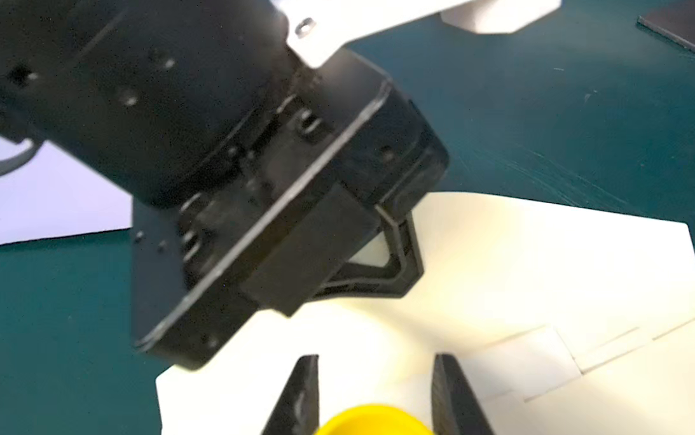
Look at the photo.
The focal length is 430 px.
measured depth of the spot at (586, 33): 30.3 centimetres
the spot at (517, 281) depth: 19.4 centimetres
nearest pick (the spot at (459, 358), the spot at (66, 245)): the spot at (459, 358)
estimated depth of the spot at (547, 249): 20.2 centimetres
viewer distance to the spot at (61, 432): 18.0 centimetres
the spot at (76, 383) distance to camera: 19.0 centimetres
